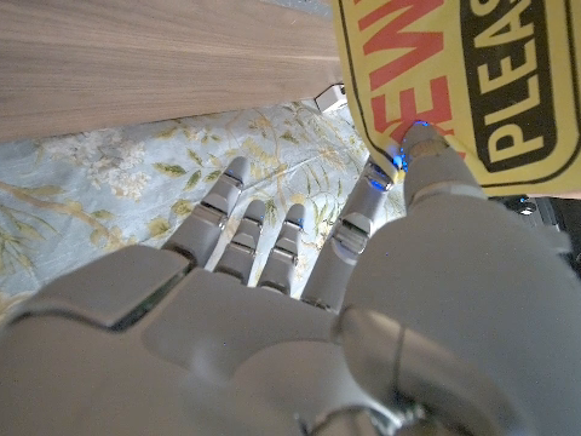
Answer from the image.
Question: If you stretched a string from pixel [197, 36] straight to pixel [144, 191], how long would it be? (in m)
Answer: 0.219 m.

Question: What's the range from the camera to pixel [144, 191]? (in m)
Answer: 0.420 m.

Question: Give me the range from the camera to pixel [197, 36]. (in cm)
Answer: 33.2 cm.

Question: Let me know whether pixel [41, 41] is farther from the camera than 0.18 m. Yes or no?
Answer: Yes.

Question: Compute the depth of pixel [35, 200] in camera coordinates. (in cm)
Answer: 33.6 cm.

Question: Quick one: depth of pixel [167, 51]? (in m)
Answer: 0.327 m.

